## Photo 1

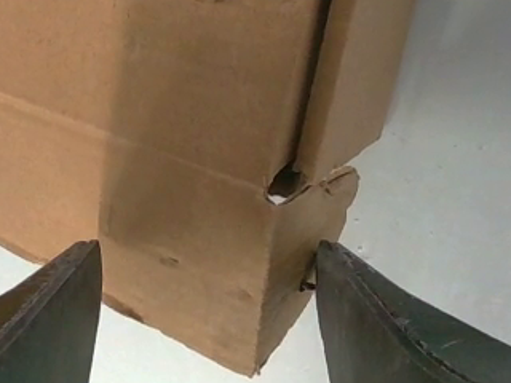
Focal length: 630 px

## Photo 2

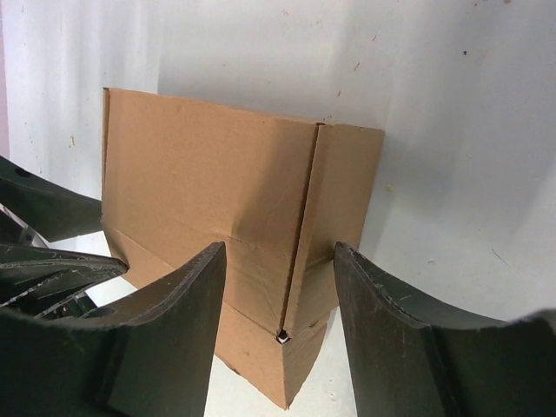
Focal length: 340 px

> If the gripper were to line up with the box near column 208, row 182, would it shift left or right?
Hmm, left.
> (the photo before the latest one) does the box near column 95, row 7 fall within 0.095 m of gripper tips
Yes.
